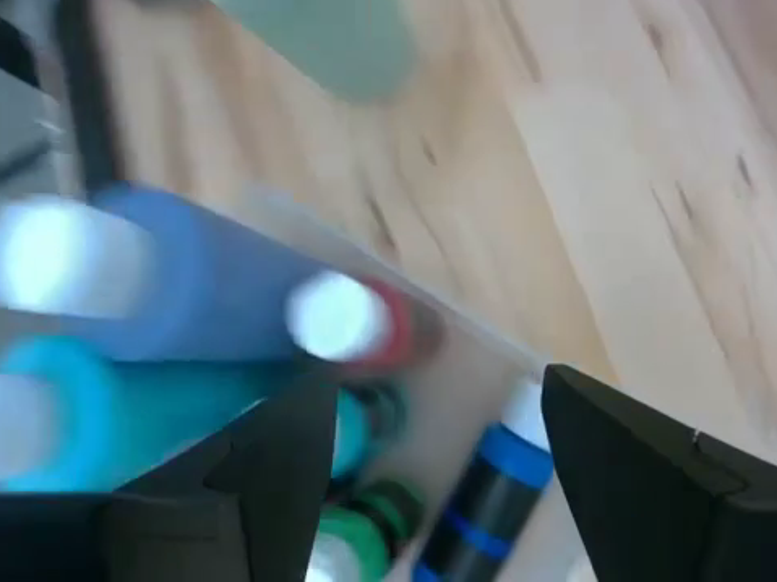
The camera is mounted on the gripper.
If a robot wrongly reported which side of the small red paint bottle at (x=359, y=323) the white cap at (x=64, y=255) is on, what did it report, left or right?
right
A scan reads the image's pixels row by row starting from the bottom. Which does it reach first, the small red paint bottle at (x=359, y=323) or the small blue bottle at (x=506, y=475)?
the small blue bottle
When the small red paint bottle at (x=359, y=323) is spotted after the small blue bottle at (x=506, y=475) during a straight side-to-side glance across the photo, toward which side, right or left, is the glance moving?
left
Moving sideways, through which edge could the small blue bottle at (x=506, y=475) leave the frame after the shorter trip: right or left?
right
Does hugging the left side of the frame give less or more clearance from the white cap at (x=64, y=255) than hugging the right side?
less
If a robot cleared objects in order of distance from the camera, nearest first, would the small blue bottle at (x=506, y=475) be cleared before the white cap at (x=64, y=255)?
no
